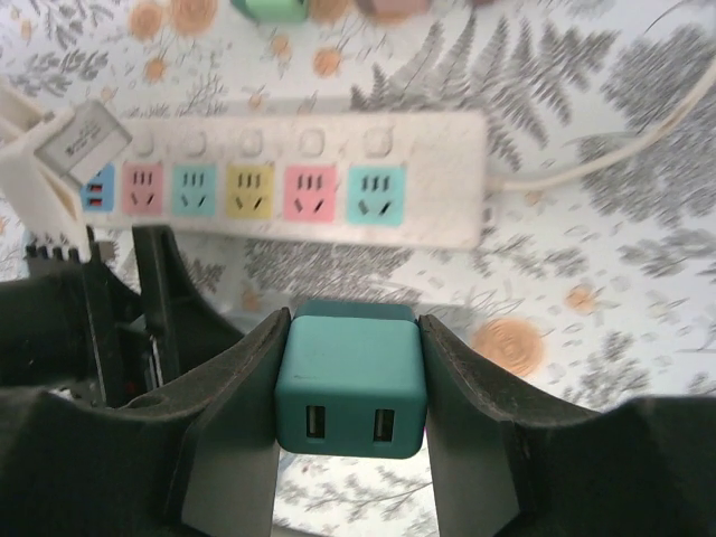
> Moving the white power strip toward the plug: up or down, as seen in the picture?
down
> Taking the white power strip as the reference, is the plug closer or farther from the camera's point of view?
closer
> Based on the photo, is the plug narrow enough to grip with fingers that open to 2 cm? Reply YES or NO.
NO
